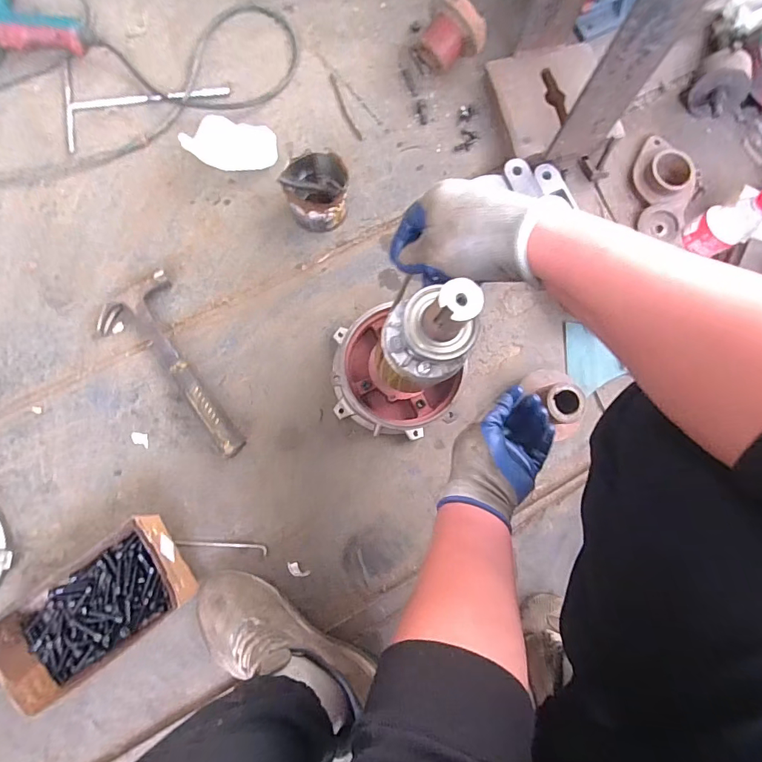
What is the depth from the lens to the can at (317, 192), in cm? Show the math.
Opposite edges: (312, 152), (312, 231)
Physical size parallel to the image plane ≈ 13.1 cm
Size in pixels = 231 − 152 = 79 px
Focal length ≈ 420 px
Distance from the camera = focal length × physical size ÷ size in pixels = 420 × 13.1 ÷ 79 = 69.6 cm
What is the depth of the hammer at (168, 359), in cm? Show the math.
Opposite edges: (142, 278), (226, 457)
Physical size parallel to the image plane ≈ 30.9 cm
Size in pixels = √((226 − 142)² + (457 − 278)²) = 198 px
Distance from the camera = focal length × physical size ÷ size in pixels = 420 × 30.9 ÷ 198 = 65.5 cm
